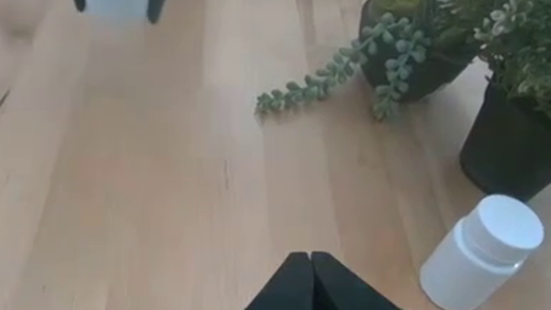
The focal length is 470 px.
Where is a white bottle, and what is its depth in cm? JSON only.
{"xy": [495, 237], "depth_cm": 23.8}
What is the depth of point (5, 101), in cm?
33.8
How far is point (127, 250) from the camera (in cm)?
27.8
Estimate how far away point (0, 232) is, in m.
0.272
